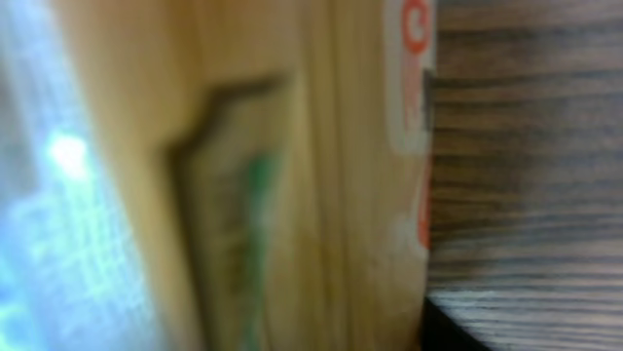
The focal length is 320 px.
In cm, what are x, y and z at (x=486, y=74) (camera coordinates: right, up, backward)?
(3.9, 2.2, -6.8)

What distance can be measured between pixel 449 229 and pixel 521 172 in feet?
0.07

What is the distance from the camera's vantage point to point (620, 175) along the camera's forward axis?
7.0 cm

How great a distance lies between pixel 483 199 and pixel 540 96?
27 mm

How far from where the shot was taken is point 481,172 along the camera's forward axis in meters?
0.08

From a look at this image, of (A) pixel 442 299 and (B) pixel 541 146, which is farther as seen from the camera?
(A) pixel 442 299

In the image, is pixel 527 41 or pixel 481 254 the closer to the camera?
pixel 527 41

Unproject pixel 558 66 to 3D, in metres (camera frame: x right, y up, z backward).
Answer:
(0.052, 0.022, -0.065)

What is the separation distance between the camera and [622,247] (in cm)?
7.7

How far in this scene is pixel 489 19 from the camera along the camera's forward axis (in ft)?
0.21

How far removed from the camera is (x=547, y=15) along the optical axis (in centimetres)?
6.1

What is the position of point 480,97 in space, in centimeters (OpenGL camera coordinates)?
(3.8, 1.7, -7.0)

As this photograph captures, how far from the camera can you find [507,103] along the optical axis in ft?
0.23

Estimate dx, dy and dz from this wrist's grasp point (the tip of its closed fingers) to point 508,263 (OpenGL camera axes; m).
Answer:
(0.055, 0.010, 0.009)

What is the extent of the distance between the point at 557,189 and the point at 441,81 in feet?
0.13

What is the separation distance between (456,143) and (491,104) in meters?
0.01

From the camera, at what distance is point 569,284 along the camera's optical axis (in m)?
0.08

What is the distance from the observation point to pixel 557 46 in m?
0.06

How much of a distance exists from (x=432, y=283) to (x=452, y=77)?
5.9 centimetres

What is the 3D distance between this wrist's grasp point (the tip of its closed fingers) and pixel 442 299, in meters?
0.04

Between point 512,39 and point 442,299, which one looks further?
point 442,299

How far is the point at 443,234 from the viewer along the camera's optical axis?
0.09 metres
